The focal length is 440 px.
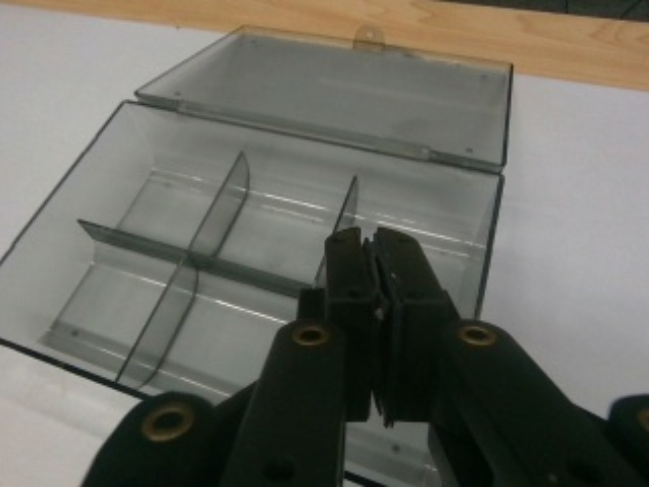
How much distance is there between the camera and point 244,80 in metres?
0.281

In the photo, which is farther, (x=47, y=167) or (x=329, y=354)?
(x=47, y=167)

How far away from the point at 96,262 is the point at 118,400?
0.231 ft

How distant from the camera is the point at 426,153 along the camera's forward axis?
0.611 ft

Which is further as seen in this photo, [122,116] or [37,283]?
[122,116]

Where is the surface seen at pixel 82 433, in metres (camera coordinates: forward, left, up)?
(0.182, 0.101, -0.079)

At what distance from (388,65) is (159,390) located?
225 millimetres

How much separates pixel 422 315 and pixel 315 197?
0.151 metres

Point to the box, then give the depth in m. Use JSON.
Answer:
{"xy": [35, 274], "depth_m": 0.189}

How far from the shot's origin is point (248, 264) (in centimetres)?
21.1

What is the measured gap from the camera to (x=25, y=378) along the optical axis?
0.643 feet

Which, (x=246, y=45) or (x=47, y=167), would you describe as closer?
(x=47, y=167)

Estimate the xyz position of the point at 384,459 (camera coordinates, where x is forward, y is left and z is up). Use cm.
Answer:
(16.6, -2.3, -8.2)

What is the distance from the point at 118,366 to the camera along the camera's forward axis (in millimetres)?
192

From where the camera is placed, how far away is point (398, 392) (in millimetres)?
81

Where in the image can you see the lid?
(331, 96)

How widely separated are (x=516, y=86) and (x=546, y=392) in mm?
248

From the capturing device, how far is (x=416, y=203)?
0.699 ft

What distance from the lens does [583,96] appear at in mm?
254
